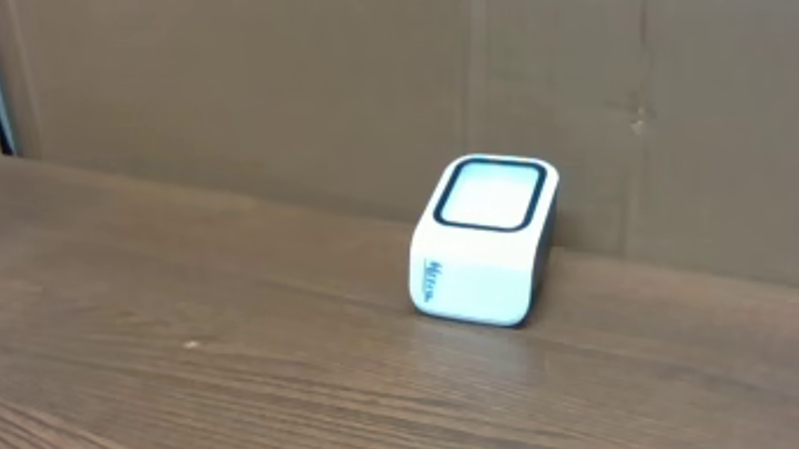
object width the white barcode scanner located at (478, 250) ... 9 centimeters
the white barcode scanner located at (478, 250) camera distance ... 52 centimeters
